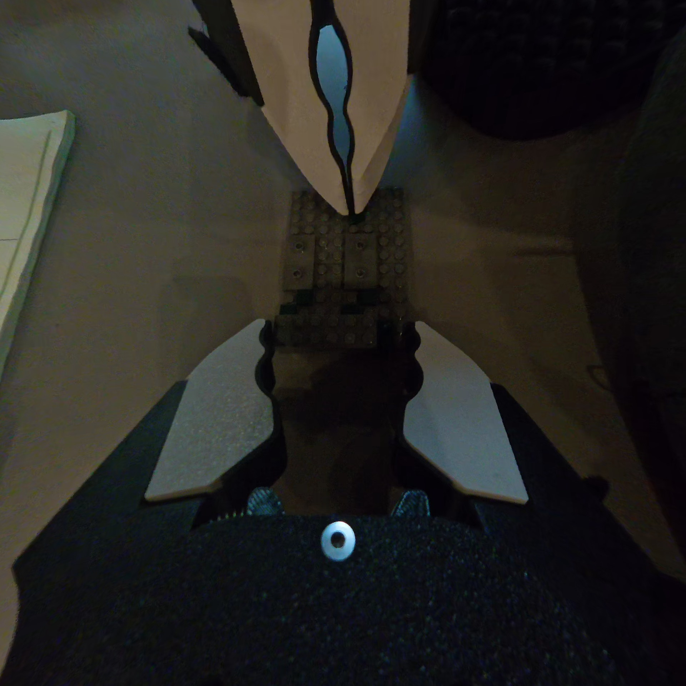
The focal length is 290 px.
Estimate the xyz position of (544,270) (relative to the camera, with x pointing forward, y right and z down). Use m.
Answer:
(0.147, 0.103, -0.037)

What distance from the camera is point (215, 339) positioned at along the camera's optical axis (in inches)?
6.15

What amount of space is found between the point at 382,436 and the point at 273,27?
165 mm

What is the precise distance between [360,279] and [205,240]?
0.099 m

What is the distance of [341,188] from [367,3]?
0.057 m

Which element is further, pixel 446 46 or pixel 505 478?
pixel 446 46

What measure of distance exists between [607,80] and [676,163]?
3.32 inches

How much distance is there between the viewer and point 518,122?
15.9 cm

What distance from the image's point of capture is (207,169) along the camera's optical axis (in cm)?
18.4

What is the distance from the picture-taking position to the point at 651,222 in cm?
11.2

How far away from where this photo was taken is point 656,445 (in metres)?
0.124

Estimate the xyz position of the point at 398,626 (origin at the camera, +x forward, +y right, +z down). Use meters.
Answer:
(0.040, 0.008, 0.040)

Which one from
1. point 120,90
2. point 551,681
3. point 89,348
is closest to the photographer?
point 551,681

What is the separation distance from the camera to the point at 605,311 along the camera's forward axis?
0.139 m

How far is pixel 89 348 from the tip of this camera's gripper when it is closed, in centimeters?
14.3

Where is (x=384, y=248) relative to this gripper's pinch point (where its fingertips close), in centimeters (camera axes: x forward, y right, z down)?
(1.1, 2.4, -4.2)

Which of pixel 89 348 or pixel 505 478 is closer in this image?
pixel 505 478

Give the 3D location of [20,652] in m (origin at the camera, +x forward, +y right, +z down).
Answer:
(0.040, -0.045, 0.043)

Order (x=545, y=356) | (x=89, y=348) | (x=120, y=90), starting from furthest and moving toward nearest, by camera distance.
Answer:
(x=120, y=90)
(x=89, y=348)
(x=545, y=356)

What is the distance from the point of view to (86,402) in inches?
6.09

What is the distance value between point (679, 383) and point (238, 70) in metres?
0.197

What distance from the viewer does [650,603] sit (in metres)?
0.104

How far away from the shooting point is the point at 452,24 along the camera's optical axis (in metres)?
0.167

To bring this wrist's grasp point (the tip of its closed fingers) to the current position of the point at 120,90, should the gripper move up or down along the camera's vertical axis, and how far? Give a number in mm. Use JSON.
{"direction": "up", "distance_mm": 173}

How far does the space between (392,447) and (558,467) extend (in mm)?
76

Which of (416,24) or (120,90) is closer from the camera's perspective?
(416,24)

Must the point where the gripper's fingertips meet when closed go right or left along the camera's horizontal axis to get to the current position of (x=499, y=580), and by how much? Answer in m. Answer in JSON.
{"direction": "right", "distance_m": 0.026}
